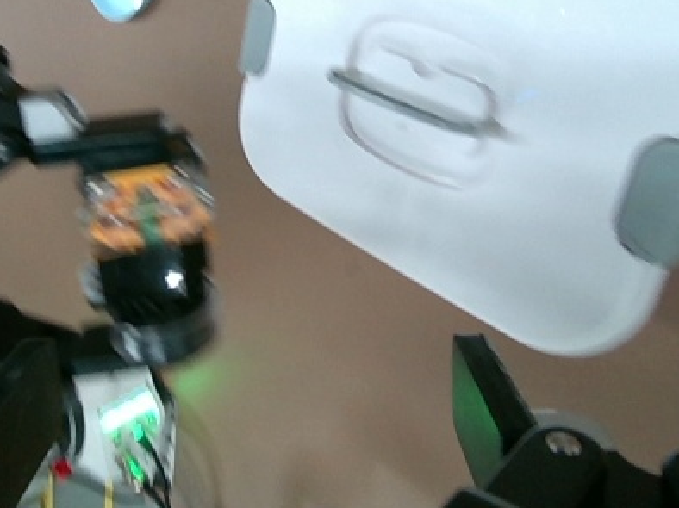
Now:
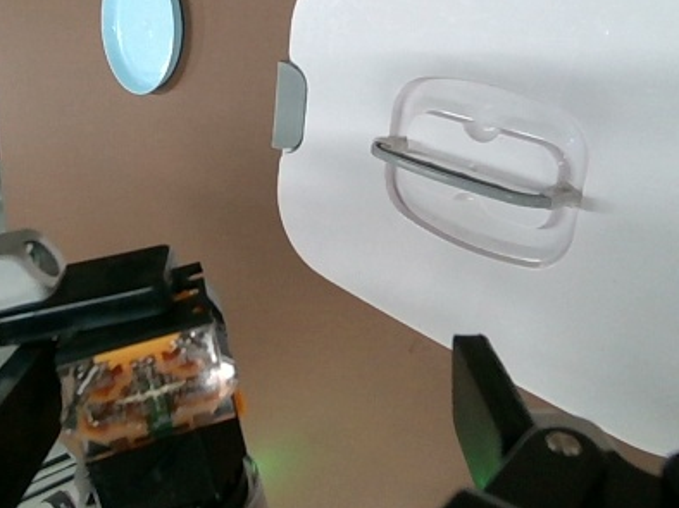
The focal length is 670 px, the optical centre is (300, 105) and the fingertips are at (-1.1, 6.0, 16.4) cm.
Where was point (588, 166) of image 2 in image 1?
[511, 104]
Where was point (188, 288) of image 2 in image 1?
[178, 140]
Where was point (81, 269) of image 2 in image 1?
[99, 123]
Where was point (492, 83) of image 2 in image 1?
[438, 27]
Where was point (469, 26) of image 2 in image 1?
out of view
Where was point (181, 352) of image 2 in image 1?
[172, 184]
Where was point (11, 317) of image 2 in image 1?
[48, 150]
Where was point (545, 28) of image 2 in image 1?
out of view
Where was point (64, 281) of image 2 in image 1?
[88, 128]
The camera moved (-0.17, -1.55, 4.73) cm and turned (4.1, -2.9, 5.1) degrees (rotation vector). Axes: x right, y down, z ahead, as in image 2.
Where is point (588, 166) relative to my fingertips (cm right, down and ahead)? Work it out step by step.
Same point in image 1: (511, 104)
Lens distortion: small
Corrected for the turn = (511, 104) rotated by (-4.1, 2.9, -5.1) degrees = (550, 132)
Parallax in x = 550 - 588 = -38 px
Pixels from centre = 550 - 300 = 250 px
Depth = (focal length · move right - pixels from centre · move ahead) / parallax = (670 · (-0.17) - 250 · 4.73) / (-38) = (-113.9 - 1182.5) / (-38) = -1296.4 / (-38) = 34.1 cm
Right of the camera = (x - centre x) · depth / focal length = (588 - 300) · 34.1 / 670 = 14.7 cm
Down from the camera = (y - centre y) · depth / focal length = (166 - 105) · 34.1 / 670 = 3.1 cm
From the fingertips = (right, down, depth) - fingertips = (14.7, 3.1, 34.1) - (-1.1, 6.0, 16.4) = (15.8, -2.9, 17.7) cm
Between the fingers? no
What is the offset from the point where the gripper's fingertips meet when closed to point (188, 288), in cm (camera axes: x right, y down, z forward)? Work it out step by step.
Same point in image 1: (178, 140)
Lens distortion: small
Corrected for the turn = (178, 140) rotated by (-4.1, 2.9, -5.1) degrees = (218, 197)
Parallax in y = 197 - 288 = -91 px
Pixels from centre = 197 - 105 = 92 px
Depth = (focal length · move down - pixels from centre · move ahead) / parallax = (670 · (-1.55) - 92 · 4.73) / (-91) = (-1038.5 - 435.16) / (-91) = -1473.66 / (-91) = 16.2 cm
Right of the camera = (x - centre x) · depth / focal length = (188 - 300) · 16.2 / 670 = -2.7 cm
Down from the camera = (y - centre y) · depth / focal length = (288 - 105) · 16.2 / 670 = 4.4 cm
From the fingertips = (right, down, depth) - fingertips = (-2.7, 4.4, 16.2) - (-1.1, 6.0, 16.4) = (-1.6, -1.6, -0.2) cm
Between the fingers? maybe
